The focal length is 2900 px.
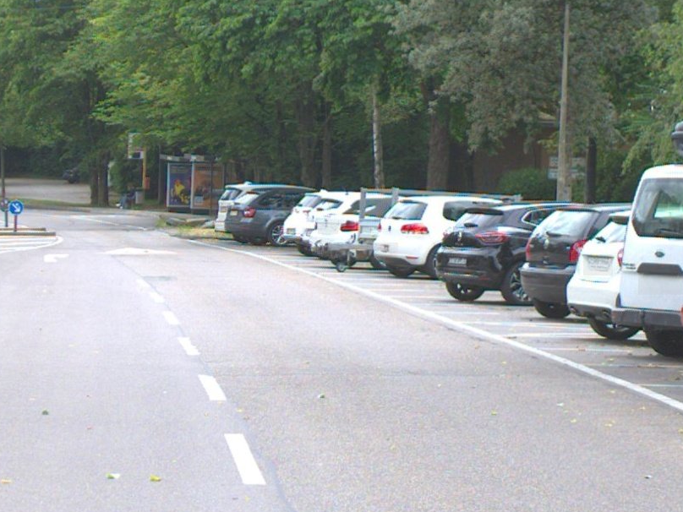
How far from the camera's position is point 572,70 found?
198ft

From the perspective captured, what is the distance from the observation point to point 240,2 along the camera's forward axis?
7206cm

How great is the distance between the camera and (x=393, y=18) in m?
69.1

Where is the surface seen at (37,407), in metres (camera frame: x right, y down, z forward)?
(-2.05, 1.02, 19.55)

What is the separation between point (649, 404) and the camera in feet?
66.9

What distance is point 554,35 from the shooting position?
2361 inches

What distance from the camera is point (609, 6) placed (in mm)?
59540

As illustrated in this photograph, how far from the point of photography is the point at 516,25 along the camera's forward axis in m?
60.4

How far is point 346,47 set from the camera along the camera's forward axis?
262 feet

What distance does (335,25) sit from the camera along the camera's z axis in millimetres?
70549
